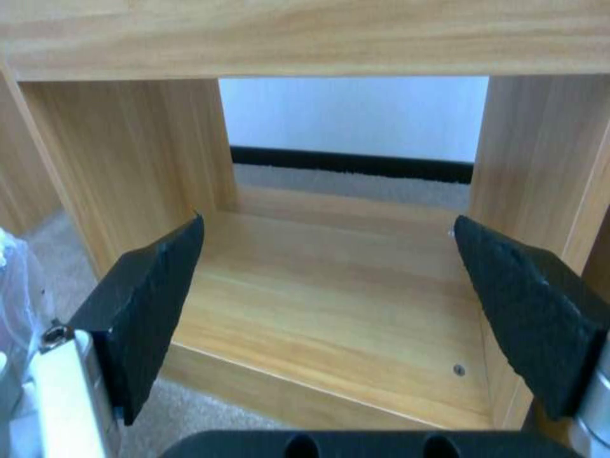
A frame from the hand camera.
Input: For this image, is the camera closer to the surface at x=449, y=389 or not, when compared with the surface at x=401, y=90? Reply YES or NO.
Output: YES
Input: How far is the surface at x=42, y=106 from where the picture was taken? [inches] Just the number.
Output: 15.4
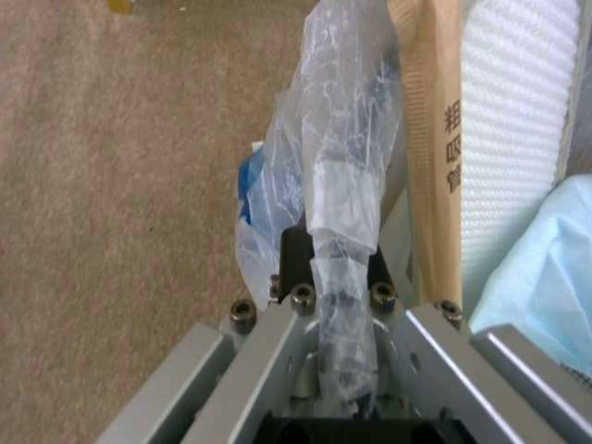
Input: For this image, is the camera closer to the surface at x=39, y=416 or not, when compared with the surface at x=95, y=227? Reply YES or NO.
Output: YES
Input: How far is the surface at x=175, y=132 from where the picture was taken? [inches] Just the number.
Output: 15.6
